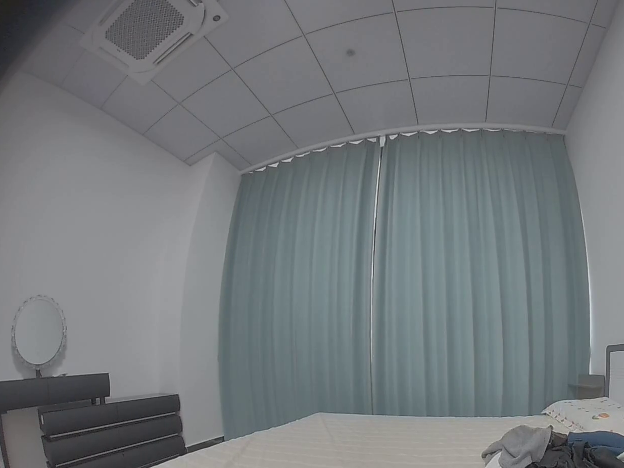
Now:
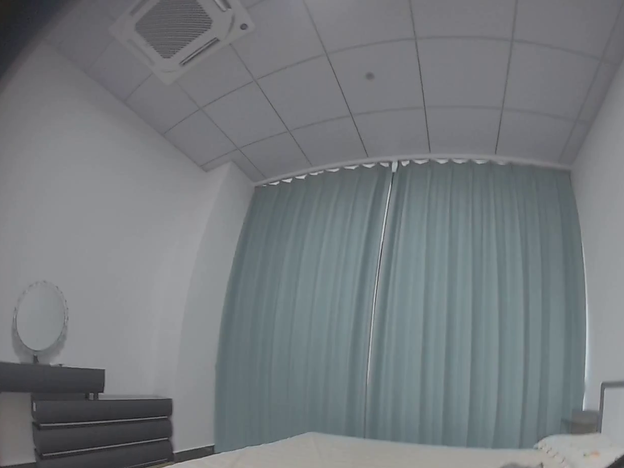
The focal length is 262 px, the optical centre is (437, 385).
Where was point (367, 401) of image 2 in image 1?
[372, 379]
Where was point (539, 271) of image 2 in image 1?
[538, 237]
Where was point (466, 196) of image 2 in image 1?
[458, 165]
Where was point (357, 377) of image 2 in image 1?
[361, 356]
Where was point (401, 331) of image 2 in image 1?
[401, 306]
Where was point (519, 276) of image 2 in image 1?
[517, 243]
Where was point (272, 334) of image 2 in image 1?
[272, 320]
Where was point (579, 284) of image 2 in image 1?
[579, 249]
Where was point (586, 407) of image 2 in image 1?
[593, 371]
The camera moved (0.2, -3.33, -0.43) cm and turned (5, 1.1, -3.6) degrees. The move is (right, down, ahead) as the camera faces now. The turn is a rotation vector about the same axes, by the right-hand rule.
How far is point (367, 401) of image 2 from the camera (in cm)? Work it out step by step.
Same point in image 1: (372, 379)
Lens distortion: small
Corrected for the turn = (372, 379) rotated by (-5, -1.1, 3.6) degrees = (366, 398)
Disparity in y = 398 - 401 = -3 px, too small to triangulate
Depth ≈ 197.6 cm
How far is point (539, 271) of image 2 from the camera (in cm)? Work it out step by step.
Same point in image 1: (538, 237)
Lens distortion: too large to triangulate
Depth ≈ 192.8 cm
